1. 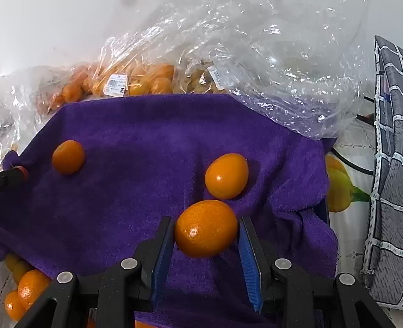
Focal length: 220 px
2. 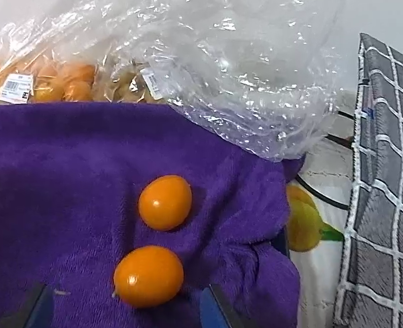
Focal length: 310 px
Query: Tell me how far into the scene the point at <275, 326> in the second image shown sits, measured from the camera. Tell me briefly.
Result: About 12.8 cm from the camera.
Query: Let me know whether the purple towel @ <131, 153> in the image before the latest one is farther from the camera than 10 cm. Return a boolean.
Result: True
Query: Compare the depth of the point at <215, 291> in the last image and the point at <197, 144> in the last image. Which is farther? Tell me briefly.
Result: Probably the point at <197, 144> in the last image.
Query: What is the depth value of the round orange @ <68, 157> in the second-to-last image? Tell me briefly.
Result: Close to 20.5 cm.
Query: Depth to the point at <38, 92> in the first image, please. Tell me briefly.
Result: 30.3 cm.
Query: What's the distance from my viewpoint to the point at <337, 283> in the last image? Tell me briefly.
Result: Maybe 18.2 cm.
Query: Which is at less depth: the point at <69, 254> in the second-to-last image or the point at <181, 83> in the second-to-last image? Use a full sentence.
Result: The point at <69, 254> in the second-to-last image is in front.
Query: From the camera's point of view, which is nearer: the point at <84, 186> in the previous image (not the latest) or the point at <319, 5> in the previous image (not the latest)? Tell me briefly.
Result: The point at <319, 5> in the previous image (not the latest).
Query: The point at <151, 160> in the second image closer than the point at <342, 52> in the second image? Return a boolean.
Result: True
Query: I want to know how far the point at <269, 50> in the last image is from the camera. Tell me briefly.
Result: It's 25.0 cm away.
